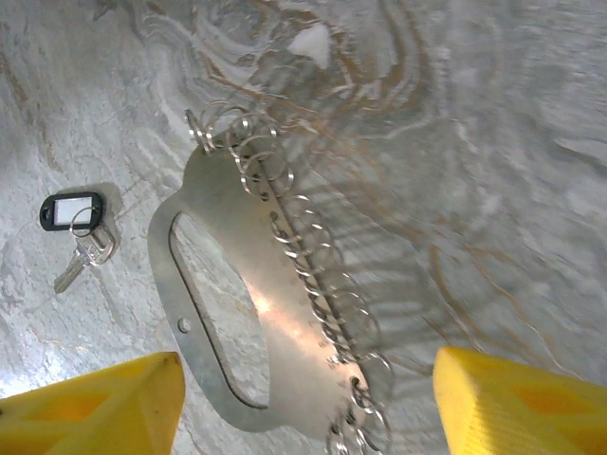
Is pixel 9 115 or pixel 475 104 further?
pixel 9 115

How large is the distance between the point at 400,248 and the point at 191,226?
0.340ft

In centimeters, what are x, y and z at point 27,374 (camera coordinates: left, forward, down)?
(16.9, 22.3, 8.9)

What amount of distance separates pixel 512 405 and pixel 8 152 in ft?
0.947

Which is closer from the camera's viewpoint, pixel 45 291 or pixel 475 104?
pixel 475 104

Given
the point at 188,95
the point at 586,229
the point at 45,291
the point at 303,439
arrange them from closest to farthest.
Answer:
the point at 586,229 → the point at 303,439 → the point at 188,95 → the point at 45,291

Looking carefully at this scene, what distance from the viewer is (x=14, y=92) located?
229 millimetres

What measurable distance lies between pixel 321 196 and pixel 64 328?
0.172m

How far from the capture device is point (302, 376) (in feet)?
0.549

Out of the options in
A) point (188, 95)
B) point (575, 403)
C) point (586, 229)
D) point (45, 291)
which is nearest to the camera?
point (575, 403)

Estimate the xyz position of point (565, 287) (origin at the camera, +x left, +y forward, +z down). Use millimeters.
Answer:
(-97, 136, 22)

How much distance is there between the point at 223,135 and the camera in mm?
182

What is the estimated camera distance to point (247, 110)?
178 mm

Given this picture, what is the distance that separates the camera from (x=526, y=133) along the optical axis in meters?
0.141

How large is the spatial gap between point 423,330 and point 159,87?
0.176 meters

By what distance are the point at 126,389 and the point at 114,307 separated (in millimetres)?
148

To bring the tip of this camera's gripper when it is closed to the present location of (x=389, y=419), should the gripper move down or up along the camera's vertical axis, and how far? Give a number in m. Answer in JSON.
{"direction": "down", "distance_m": 0.046}

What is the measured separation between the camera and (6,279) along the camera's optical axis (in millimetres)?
229

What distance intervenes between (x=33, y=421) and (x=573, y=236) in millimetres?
166

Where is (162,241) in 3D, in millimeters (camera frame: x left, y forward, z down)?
(74, 192, 7)

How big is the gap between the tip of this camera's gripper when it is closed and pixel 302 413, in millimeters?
89

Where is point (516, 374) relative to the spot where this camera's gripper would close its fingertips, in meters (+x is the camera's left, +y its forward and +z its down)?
(-0.042, -0.019, -0.006)

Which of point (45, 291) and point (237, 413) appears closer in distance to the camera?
point (237, 413)

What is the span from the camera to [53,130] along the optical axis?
0.717ft

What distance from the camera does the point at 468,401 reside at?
7.7 cm

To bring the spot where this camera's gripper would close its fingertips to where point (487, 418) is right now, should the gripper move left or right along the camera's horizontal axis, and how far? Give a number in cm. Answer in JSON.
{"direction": "right", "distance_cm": 3.3}

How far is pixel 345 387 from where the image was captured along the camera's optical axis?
16.1 cm
